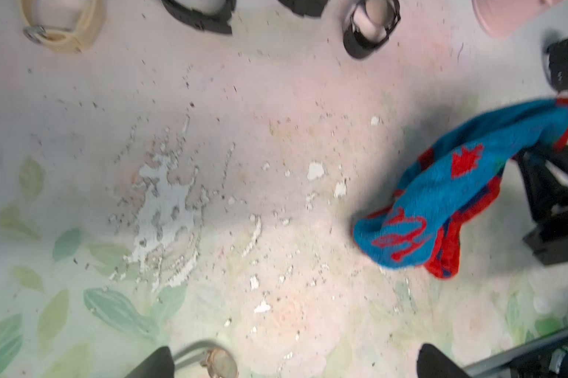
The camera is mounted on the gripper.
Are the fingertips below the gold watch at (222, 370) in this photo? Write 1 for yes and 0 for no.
0
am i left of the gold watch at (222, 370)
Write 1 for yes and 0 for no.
0
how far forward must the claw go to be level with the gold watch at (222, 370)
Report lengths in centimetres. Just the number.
7.6
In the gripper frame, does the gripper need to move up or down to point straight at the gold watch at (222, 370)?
down
